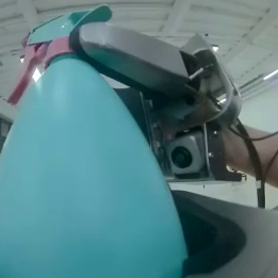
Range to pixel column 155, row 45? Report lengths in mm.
Roughly 96 millimeters.
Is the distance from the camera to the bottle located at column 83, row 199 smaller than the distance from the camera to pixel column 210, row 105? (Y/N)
Y
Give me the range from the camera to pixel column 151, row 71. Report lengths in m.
0.097 meters.
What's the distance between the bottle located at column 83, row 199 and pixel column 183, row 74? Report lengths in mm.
Close to 96 millimeters.
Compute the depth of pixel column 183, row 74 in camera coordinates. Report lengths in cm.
It's roughly 10.4 centimeters from the lens.
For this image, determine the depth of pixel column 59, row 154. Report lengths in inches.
Close to 2.0 inches.
